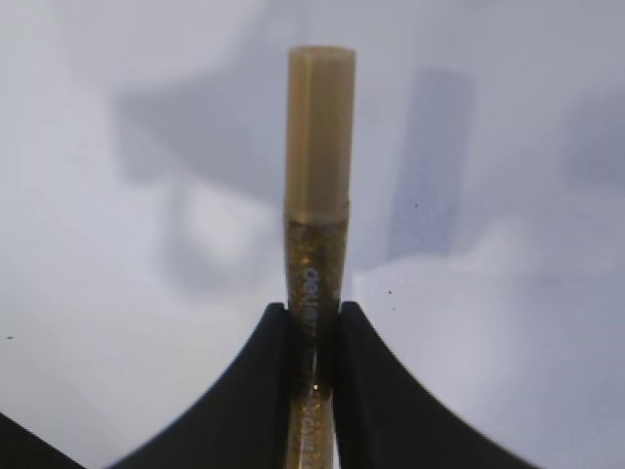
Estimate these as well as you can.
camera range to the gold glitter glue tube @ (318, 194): 92 mm
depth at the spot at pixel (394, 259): 142 mm
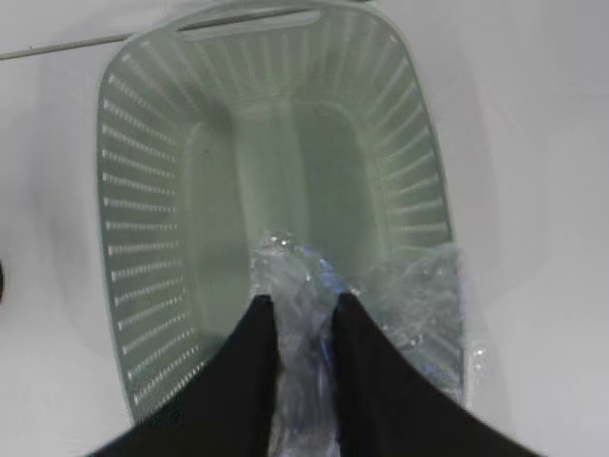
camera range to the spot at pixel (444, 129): 301 mm
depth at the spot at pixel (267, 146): 300 mm
